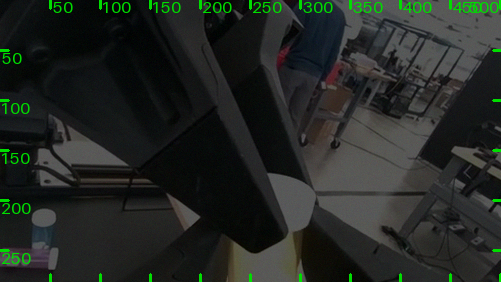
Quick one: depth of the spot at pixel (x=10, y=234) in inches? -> 16.5 in.
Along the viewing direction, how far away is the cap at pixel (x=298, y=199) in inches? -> 3.8 in.
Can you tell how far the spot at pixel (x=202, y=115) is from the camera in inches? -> 3.0 in.
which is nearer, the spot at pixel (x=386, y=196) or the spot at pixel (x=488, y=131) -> The spot at pixel (x=488, y=131).
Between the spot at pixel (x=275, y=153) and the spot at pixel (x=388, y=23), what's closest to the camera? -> The spot at pixel (x=275, y=153).
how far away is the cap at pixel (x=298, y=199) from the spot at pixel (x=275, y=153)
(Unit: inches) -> 0.8 in.
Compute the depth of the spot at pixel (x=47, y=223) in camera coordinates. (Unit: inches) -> 15.4 in.
